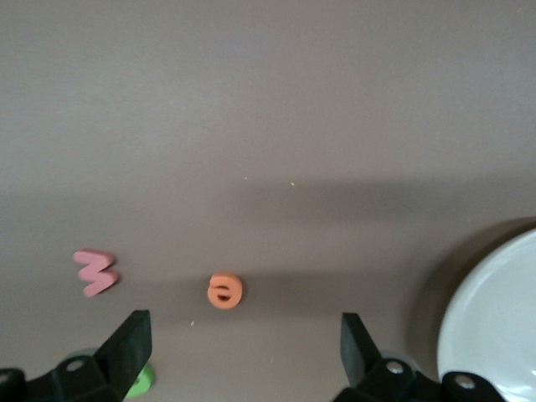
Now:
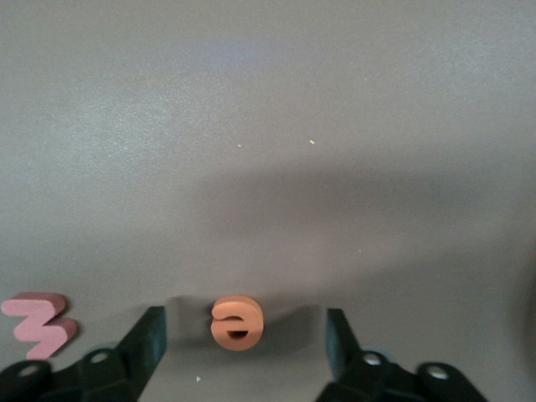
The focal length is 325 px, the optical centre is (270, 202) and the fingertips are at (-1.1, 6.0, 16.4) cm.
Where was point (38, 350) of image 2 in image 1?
[92, 287]
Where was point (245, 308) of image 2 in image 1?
[231, 282]
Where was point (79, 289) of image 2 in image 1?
[125, 252]
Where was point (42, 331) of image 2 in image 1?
[97, 275]
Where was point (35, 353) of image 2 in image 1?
[89, 289]
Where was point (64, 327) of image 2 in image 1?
[111, 275]
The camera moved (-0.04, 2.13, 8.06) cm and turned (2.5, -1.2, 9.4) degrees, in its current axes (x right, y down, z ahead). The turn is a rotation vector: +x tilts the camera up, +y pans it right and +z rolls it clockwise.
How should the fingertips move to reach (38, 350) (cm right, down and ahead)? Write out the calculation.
Same point in image 1: (92, 287)
Lens distortion: small
Corrected for the turn = (92, 287) rotated by (-2.5, 1.2, -9.4) degrees = (116, 329)
Parallax in x = 116 − 38 = 78 px
Pixels from centre = 116 − 270 = -154 px
Depth = (focal length × move right − pixels from centre × move ahead) / parallax = (325 × (-0.04) − (-154) × 8.06) / 78 = (-13 − (-1241.24)) / 78 = 1228.24 / 78 = 15.7 cm
Right of the camera ≈ -11.3 cm
Down from the camera ≈ 7.3 cm
Offset = (right, down, depth) − fingertips = (-11.3, 7.3, 15.7) − (-1.1, 6.0, 16.4) = (-10.2, 1.3, -0.7) cm
Between the fingers? no
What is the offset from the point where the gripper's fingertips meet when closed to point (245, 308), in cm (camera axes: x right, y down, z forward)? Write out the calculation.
Same point in image 1: (231, 282)
Lens distortion: small
Corrected for the turn = (231, 282) rotated by (-2.5, 1.2, -9.4) degrees = (252, 302)
Parallax in x = 252 − 245 = 7 px, too small to triangulate
Depth by eye ≈ 15.5 cm
Right of the camera = (x − centre x) × depth / focal length = (245 − 270) × 15.5 / 325 = -1.2 cm
Down from the camera = (y − centre y) × depth / focal length = (308 − 202) × 15.5 / 325 = 5.1 cm
Offset = (right, down, depth) − fingertips = (-1.2, 5.1, 15.5) − (-1.1, 6.0, 16.4) = (-0.1, -0.9, -0.9) cm
Between the fingers? yes
